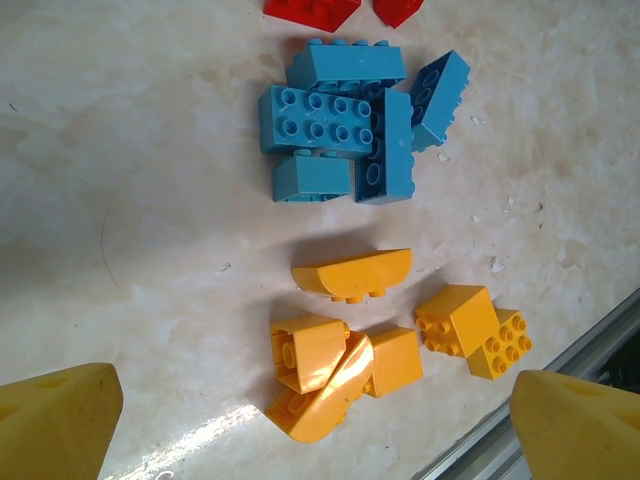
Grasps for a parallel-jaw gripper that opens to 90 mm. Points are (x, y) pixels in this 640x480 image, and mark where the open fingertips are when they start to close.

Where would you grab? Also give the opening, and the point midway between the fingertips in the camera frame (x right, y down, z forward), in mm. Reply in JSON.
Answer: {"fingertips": [[408, 281], [451, 379]], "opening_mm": 78, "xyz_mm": [78, 59, 263]}

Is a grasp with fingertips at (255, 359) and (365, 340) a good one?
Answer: Yes

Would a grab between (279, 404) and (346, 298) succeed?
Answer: No

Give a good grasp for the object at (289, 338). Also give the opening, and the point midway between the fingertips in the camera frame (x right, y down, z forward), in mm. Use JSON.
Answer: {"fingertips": [[236, 372], [373, 385]], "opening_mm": 87, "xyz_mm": [-1, 76, 219]}

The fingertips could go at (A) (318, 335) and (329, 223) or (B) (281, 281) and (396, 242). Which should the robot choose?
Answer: B

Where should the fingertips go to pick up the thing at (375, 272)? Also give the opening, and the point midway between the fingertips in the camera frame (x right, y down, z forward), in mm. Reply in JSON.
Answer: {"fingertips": [[340, 239], [352, 314]], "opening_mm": 45, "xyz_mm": [20, 20, 234]}

